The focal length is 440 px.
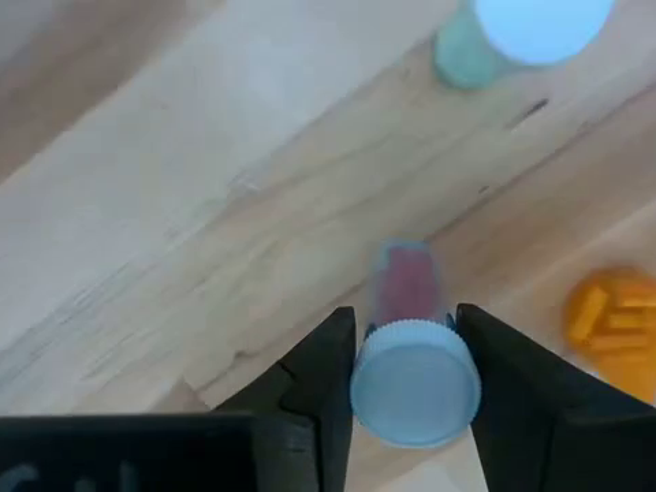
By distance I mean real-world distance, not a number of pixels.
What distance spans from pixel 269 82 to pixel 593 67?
0.102 m

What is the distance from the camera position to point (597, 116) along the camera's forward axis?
5.38 inches

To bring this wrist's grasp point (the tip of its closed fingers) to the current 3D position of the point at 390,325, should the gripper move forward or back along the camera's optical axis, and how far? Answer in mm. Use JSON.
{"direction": "back", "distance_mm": 27}

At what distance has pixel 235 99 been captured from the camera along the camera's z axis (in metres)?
0.143

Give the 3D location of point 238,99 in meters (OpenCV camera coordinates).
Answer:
(-0.028, -0.046, 0.143)

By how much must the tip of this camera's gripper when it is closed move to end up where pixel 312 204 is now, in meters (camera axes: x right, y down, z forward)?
(-0.024, -0.034, 0.041)

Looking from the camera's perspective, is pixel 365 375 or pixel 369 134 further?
pixel 369 134

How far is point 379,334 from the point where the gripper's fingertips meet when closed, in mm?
28

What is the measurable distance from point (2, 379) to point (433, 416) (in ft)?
0.554

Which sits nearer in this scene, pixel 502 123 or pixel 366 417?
pixel 366 417

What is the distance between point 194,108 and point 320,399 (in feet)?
0.369

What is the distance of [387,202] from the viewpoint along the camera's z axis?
14.8cm

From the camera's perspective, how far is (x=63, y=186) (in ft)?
0.502

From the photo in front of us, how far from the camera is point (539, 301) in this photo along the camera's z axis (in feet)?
0.502

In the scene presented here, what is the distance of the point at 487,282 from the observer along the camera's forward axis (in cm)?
15.2

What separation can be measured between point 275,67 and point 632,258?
0.137 meters

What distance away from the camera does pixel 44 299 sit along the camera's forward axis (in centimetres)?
16.3

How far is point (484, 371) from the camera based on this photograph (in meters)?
0.079

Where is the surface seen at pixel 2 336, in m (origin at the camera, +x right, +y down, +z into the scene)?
(-0.117, 0.033, 0.168)

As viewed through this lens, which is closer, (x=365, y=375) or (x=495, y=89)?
(x=365, y=375)

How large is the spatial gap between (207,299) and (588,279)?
13.6 cm

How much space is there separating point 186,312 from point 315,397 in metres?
0.109

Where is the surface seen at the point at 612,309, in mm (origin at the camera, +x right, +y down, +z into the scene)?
(97, 22, 143)

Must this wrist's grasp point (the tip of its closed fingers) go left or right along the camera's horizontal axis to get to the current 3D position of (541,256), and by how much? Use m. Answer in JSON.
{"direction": "right", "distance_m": 0.056}

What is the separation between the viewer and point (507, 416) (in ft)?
0.230
